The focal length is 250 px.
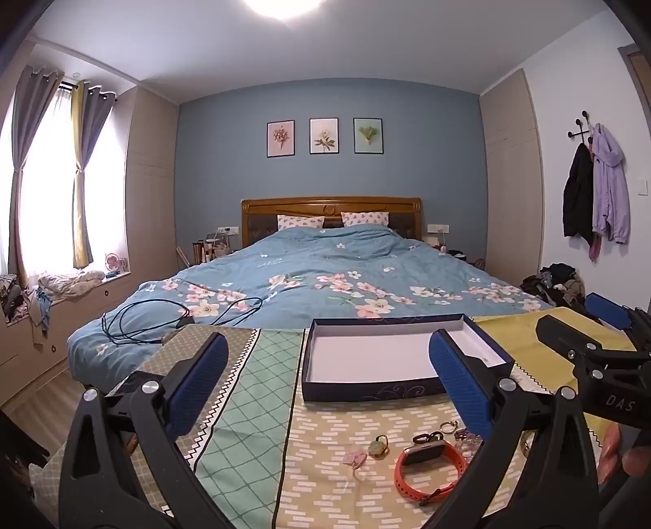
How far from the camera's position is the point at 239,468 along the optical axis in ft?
0.537

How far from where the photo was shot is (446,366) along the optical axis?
9.0 centimetres

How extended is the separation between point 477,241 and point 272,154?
2438mm

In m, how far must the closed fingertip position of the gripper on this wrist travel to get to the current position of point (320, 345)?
0.304

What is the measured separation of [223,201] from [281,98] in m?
1.300

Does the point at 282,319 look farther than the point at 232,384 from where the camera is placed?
Yes

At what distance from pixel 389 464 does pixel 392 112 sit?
9.216 feet

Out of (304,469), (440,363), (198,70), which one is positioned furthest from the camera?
(198,70)

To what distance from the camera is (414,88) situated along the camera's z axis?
2.178 metres

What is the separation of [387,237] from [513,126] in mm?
1765

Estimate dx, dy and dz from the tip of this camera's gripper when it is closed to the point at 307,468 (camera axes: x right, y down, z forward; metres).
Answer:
(-0.019, 0.157, 0.044)

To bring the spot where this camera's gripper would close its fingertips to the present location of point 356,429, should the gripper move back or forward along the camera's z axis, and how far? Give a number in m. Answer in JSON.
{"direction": "forward", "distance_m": 0.098}

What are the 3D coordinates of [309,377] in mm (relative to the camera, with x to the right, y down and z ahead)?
(-27, 159, 321)

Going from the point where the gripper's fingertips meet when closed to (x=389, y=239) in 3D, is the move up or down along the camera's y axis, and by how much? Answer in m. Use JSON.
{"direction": "up", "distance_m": 0.218}

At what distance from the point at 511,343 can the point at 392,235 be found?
5.818 ft

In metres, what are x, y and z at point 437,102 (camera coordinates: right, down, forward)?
(1.215, -1.783, 2.196)

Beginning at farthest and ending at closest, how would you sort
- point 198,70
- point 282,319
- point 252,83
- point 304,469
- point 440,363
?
point 252,83
point 198,70
point 282,319
point 304,469
point 440,363

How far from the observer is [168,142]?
2236 mm

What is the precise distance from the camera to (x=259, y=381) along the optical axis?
31.0 cm

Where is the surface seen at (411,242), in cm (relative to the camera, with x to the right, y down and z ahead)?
(72.0, -17.0, 209.4)

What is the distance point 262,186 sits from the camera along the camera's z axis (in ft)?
8.092

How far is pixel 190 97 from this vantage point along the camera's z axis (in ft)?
7.116

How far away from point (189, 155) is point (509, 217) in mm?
3550

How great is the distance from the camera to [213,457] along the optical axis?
0.171 metres

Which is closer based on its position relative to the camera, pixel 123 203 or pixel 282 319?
pixel 282 319

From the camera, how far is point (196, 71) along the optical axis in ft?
5.474

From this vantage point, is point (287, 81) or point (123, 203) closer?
point (123, 203)
